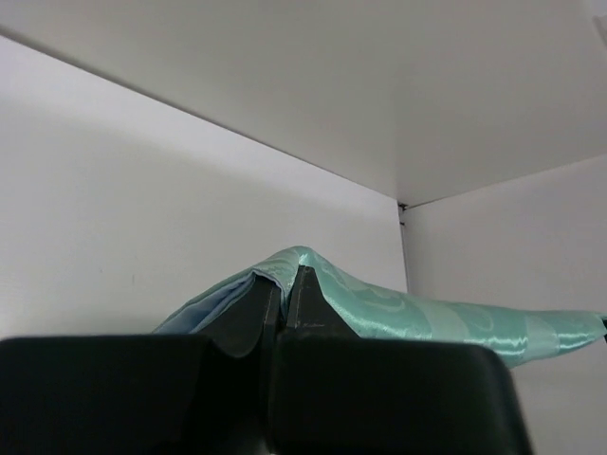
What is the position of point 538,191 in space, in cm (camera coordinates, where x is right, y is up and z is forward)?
(57.8, 9.9, 90.9)

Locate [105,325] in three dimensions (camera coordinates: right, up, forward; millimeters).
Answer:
(-268, -128, 500)

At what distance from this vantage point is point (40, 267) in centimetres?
46.9

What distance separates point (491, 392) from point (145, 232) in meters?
0.60

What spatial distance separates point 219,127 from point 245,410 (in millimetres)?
720

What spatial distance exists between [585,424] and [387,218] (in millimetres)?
626

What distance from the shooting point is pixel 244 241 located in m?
0.69

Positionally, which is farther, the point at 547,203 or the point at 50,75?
the point at 547,203

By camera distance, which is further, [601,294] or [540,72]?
[601,294]

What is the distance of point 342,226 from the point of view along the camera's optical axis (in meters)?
0.91

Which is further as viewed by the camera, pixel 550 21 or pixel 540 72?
pixel 540 72

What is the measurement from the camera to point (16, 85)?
50.4 cm

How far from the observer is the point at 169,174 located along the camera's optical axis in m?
0.62

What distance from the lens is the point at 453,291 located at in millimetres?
1016

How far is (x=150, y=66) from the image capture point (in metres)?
0.57

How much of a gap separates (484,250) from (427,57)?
0.61 m

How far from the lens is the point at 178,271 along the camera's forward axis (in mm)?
589

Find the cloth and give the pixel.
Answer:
[399, 307]
